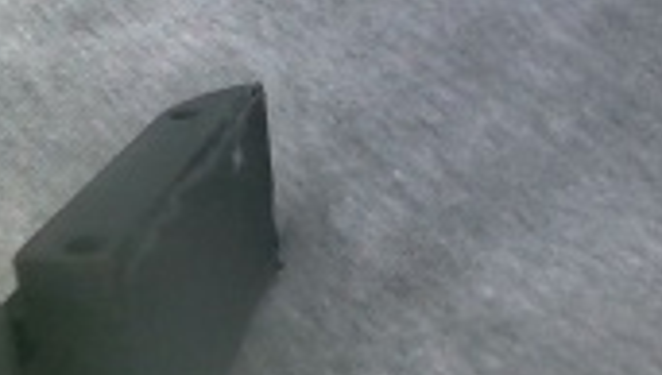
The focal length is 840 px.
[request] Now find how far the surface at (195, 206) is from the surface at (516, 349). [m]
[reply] They're about 0.034 m apart.
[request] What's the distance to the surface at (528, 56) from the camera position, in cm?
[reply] The surface at (528, 56) sits about 9.6 cm away.
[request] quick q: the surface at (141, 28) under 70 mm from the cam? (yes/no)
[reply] No
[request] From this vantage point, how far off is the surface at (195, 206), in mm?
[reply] Looks like 76 mm.
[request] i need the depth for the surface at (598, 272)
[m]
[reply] Approximately 0.086 m.
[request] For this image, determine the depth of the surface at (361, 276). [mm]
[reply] That's 91 mm.
